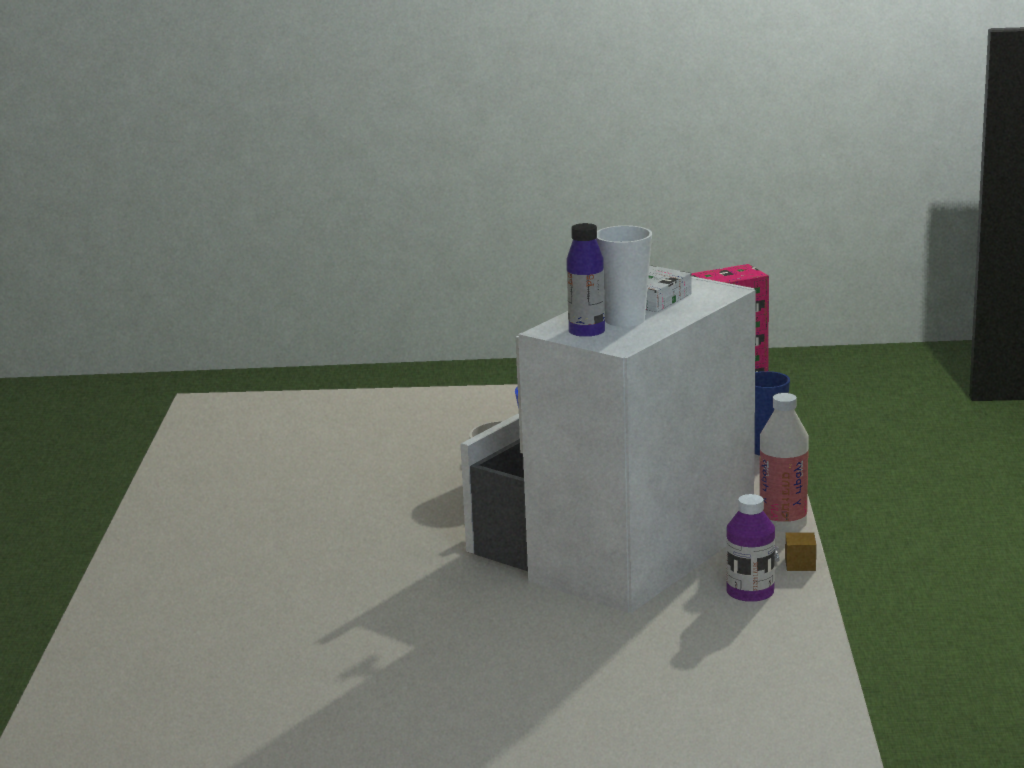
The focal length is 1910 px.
What's the physical length of the cup seen at (625, 273) in m? Just the number.
0.12
What's the physical length of the bottle seen at (784, 466) in m? Just the number.
0.19
Width across the bottle seen at (784, 466), please. In m, please. Just the number.
0.06
